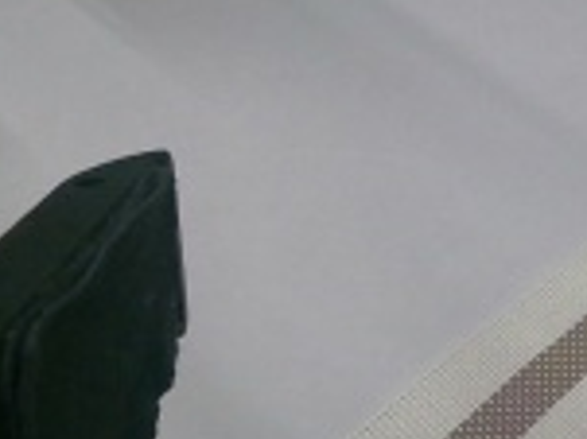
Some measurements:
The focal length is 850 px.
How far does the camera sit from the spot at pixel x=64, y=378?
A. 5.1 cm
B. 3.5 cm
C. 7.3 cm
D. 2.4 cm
C
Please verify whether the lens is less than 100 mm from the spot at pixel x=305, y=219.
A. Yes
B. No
B
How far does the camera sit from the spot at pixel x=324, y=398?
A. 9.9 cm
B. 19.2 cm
B
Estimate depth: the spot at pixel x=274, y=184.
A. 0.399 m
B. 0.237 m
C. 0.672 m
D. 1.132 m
B
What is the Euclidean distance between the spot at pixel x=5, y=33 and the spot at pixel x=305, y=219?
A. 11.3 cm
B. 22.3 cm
A
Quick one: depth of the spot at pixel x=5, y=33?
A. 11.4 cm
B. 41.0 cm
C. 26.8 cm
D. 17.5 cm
C
